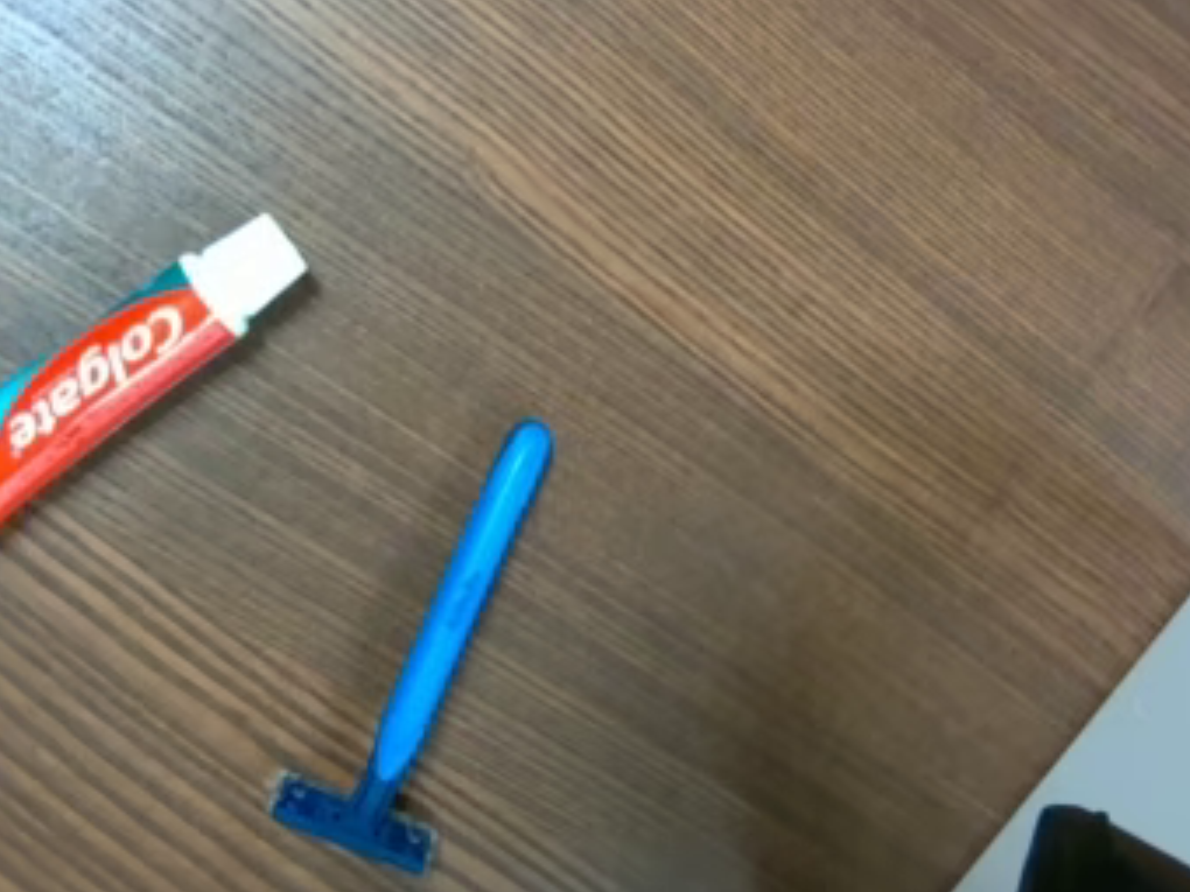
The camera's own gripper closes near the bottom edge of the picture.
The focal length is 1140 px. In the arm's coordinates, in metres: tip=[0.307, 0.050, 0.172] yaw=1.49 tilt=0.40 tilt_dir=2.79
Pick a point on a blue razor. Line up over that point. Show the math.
Blue razor: pixel (449, 634)
Going straight down, the gripper lands at: (392, 545)
Offset right in the image ≈ 0.013 m
Offset up in the image ≈ -0.020 m
Image right, in the arm's axes = (cos(yaw), sin(yaw)) = (cos(1.49), sin(1.49)) = (0.081, 0.997)
Image up, in the arm's axes = (-sin(yaw), cos(yaw)) = (-0.997, 0.081)
Move = offset right * image right + offset up * image up = 0.013 * (0.081, 0.997) + (-0.020) * (-0.997, 0.081) = (0.021, 0.011) m
Goal = tip + move = (0.307, 0.050) + (0.021, 0.011) = (0.328, 0.061) m
Distance to move = sqrt(0.021^2 + 0.011^2) = 0.024 m
Lined up before the move (within 0.02 m)? 0.024 >= 0.02, so no
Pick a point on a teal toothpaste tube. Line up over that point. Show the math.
Teal toothpaste tube: pixel (26, 432)
Going straight down, the gripper lands at: (392, 545)
Offset right in the image ≈ -0.082 m
Offset up in the image ≈ 0.029 m
Image right, in the arm's axes = (cos(yaw), sin(yaw)) = (cos(1.49), sin(1.49)) = (0.081, 0.997)
Image up, in the arm's axes = (-sin(yaw), cos(yaw)) = (-0.997, 0.081)
Move = offset right * image right + offset up * image up = -0.082 * (0.081, 0.997) + 0.029 * (-0.997, 0.081) = (-0.036, -0.079) m
Goal = tip + move = (0.307, 0.050) + (-0.036, -0.079) = (0.271, -0.029) m
Distance to move = sqrt((-0.036)^2 + (-0.079)^2) = 0.087 m
Lined up before the move (within 0.02 m)? 0.087 >= 0.02, so no
